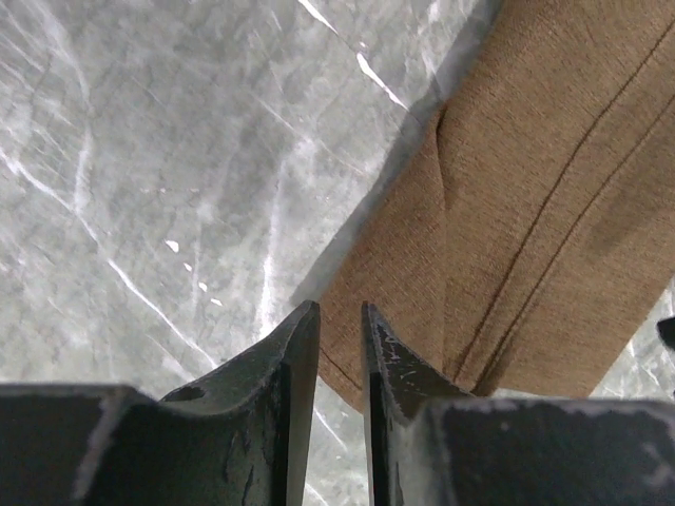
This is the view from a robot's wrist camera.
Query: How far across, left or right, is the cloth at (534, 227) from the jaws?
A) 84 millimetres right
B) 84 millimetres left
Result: A
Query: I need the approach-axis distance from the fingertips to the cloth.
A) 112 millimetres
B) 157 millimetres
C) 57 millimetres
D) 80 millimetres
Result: C
